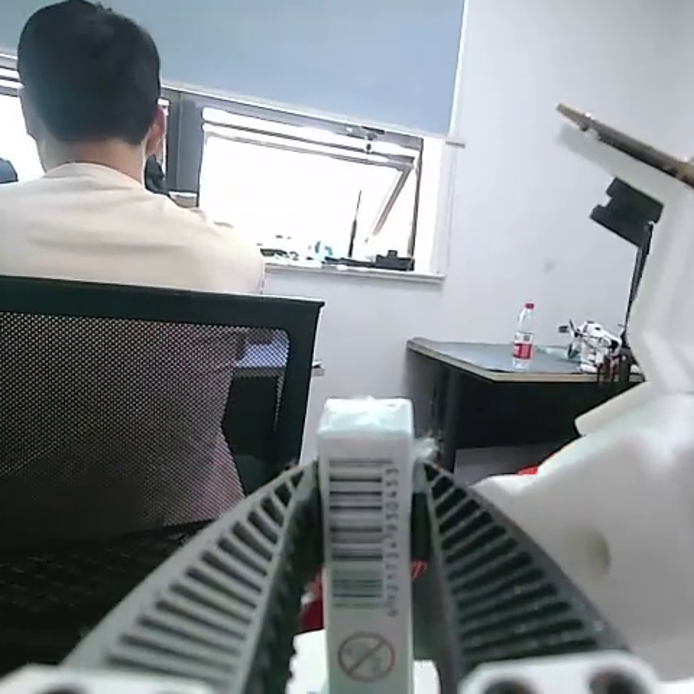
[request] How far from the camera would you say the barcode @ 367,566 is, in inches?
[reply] About 4.8 inches from the camera.
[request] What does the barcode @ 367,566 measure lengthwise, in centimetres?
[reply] I'd guess 2.8 centimetres.
